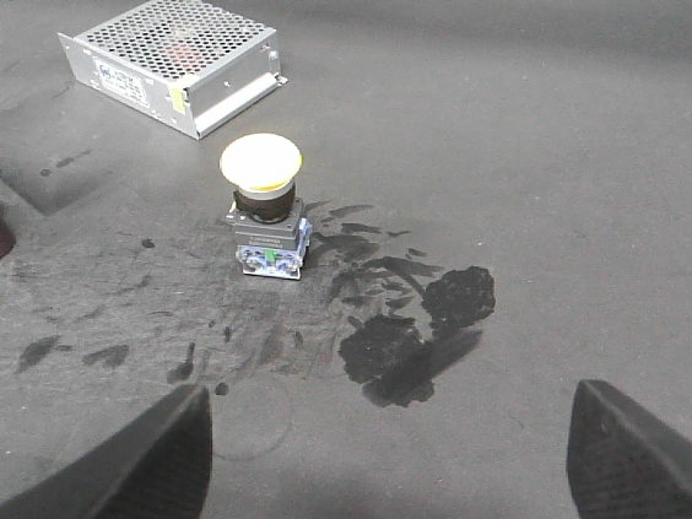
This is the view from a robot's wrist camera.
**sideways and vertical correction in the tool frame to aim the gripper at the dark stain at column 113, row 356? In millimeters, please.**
138 mm left, then 78 mm down

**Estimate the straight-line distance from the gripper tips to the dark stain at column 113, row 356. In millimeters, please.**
233 mm

